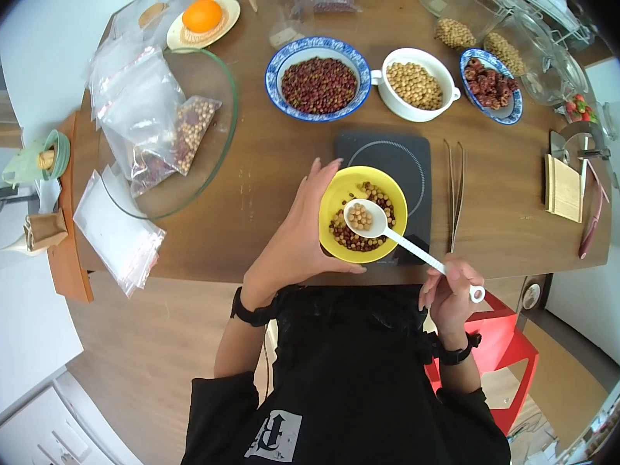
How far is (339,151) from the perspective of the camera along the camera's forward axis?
0.33m

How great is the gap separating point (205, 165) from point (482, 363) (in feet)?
3.87

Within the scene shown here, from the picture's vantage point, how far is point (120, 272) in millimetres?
348

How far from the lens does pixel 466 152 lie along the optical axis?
1.031 ft

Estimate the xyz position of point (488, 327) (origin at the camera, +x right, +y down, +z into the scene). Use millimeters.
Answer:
(673, 343, 654)

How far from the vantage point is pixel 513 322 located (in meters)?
0.66

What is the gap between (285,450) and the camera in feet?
0.58

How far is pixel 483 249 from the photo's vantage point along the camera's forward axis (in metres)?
0.32

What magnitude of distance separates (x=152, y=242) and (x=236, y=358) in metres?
0.25

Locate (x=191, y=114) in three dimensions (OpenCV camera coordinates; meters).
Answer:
(-0.176, -0.181, 0.298)

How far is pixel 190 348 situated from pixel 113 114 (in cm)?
132.4

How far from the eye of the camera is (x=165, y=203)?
0.34 metres

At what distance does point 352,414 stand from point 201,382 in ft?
0.90

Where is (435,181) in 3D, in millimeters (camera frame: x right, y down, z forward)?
(202, -84, 343)

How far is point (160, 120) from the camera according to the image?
286mm

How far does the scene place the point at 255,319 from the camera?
29.8 cm

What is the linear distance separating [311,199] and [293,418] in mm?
259

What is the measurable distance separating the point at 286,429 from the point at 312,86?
1.409ft
